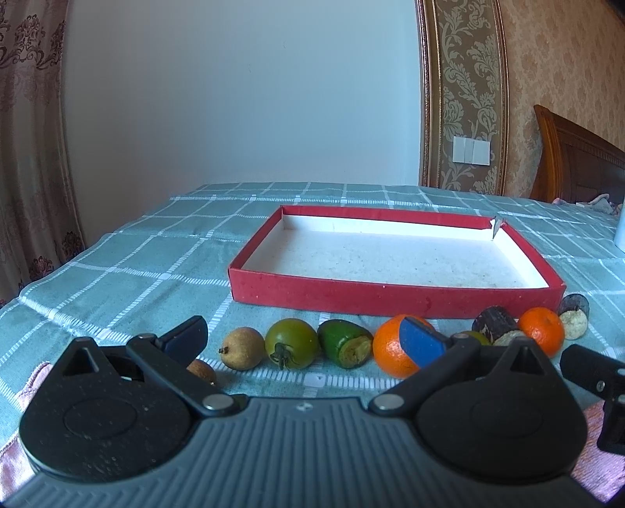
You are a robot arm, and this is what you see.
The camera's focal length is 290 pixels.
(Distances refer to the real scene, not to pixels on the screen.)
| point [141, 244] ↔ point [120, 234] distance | 8.6 cm |
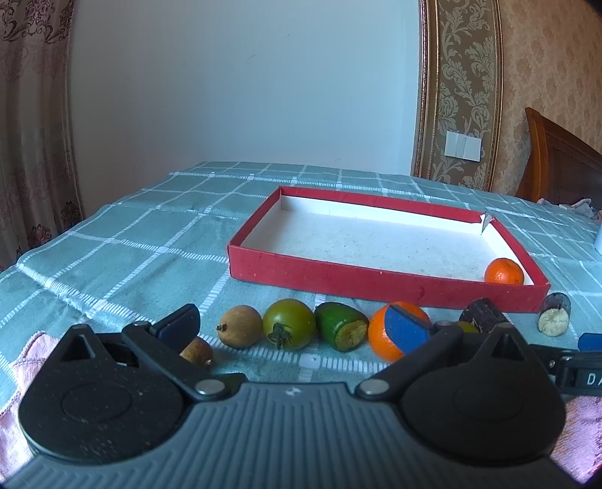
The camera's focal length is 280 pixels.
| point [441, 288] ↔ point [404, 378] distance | 16.8 cm |
